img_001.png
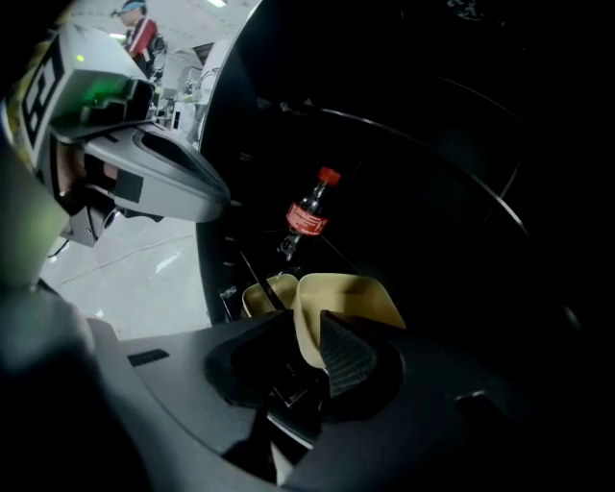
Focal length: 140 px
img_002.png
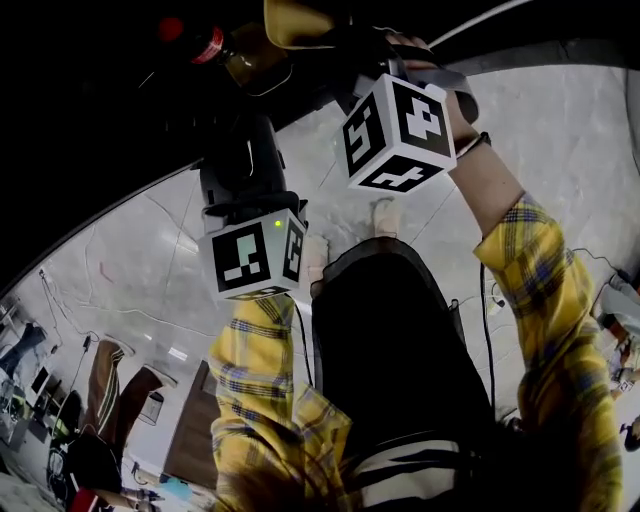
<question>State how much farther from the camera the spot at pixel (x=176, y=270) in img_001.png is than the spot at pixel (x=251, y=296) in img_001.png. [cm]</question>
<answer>18.4 cm behind.</answer>
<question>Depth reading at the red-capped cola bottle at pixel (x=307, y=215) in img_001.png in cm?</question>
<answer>It's roughly 18.6 cm from the lens.</answer>
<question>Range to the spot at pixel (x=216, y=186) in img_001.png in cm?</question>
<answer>Roughly 9.1 cm.</answer>
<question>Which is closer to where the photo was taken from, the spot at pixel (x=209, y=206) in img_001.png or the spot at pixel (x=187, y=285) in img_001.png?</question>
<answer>The spot at pixel (x=209, y=206) in img_001.png is closest.</answer>
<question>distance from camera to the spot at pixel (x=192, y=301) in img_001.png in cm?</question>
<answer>About 46.3 cm from the camera.</answer>
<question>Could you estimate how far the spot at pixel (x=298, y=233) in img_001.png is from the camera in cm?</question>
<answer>Close to 21.2 cm.</answer>
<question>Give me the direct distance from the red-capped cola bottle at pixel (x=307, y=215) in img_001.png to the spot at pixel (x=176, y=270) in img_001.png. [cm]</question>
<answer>Roughly 68.2 cm.</answer>
